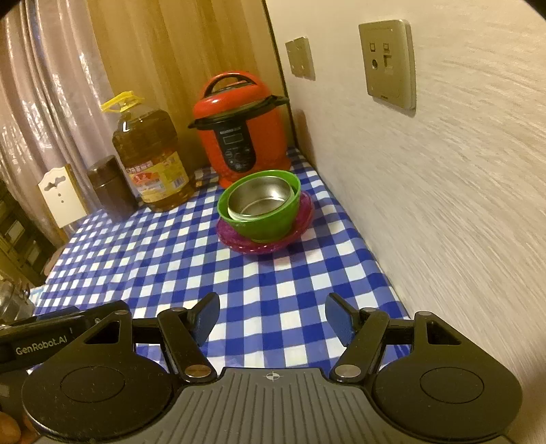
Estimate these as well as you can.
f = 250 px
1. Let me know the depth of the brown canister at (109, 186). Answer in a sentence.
It's about 25.6in away.
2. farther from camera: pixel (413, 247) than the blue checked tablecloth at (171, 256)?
no
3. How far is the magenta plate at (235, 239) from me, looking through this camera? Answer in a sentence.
It's 17.9in away.
